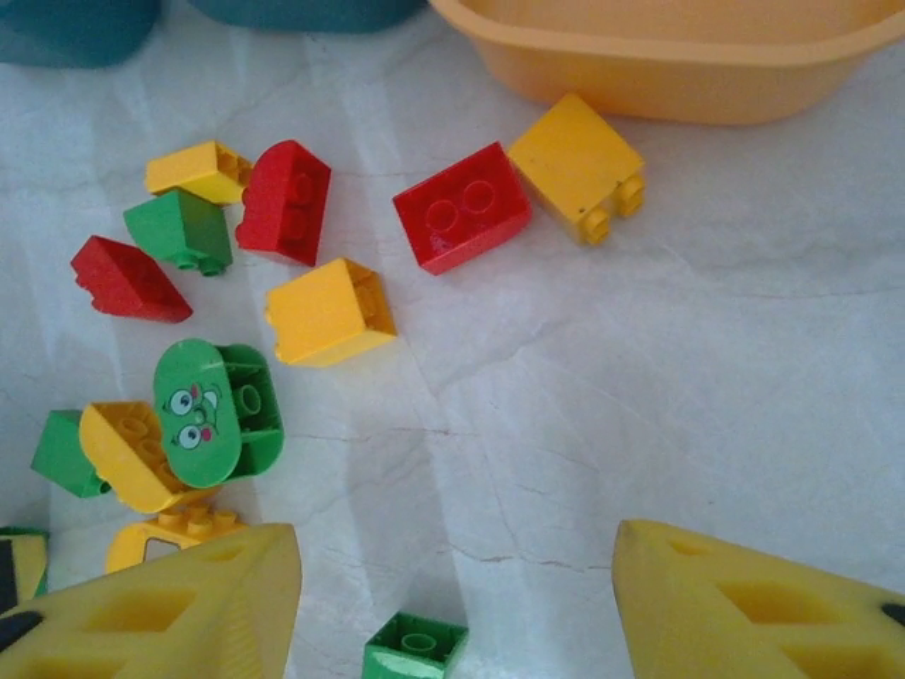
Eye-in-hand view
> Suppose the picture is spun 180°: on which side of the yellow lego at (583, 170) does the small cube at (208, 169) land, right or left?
right
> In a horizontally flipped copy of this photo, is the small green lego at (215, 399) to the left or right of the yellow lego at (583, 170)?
right
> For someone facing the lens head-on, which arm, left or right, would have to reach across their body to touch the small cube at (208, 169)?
left
